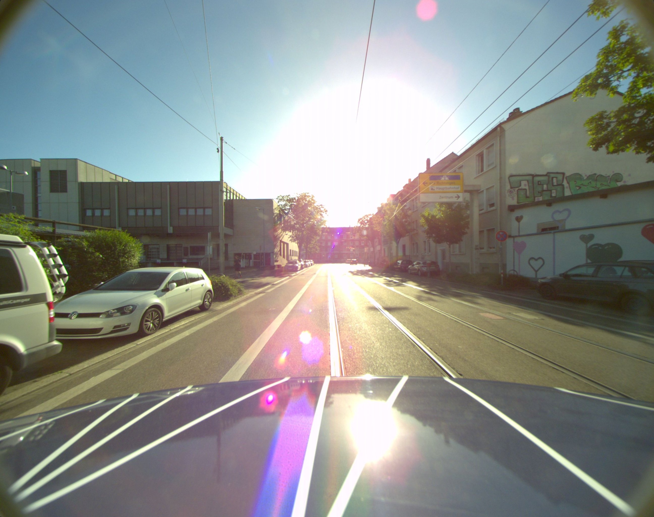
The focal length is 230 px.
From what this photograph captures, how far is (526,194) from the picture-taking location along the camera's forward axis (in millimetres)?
15499

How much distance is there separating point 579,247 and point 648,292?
638 cm

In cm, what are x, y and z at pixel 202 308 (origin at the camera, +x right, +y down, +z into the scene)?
(-415, 157, 760)

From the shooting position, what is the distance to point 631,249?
9176 millimetres

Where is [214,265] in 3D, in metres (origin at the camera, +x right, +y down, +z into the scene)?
(-17.63, 0.70, 35.52)

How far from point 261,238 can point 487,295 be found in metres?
34.3

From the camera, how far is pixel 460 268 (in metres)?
21.4

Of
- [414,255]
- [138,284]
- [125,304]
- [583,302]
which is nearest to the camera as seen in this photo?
[125,304]

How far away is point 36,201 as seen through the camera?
34.9m

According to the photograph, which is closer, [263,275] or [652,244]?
[652,244]

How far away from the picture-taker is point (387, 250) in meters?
47.2

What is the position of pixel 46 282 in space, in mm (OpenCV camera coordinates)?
(-4004, 308, 3257)

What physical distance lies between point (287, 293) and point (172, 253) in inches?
1455

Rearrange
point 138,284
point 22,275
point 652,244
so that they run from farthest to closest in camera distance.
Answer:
point 652,244 → point 138,284 → point 22,275

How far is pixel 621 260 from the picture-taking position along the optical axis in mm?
9491

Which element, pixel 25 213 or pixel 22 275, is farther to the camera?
pixel 25 213

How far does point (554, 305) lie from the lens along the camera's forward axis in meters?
8.51

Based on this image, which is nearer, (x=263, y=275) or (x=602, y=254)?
(x=602, y=254)

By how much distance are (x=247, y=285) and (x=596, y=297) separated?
16097 mm

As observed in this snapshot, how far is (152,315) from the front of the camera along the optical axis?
17.4 feet

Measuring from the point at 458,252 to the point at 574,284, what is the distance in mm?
14253

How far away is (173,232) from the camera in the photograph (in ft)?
116

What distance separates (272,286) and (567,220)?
56.1ft
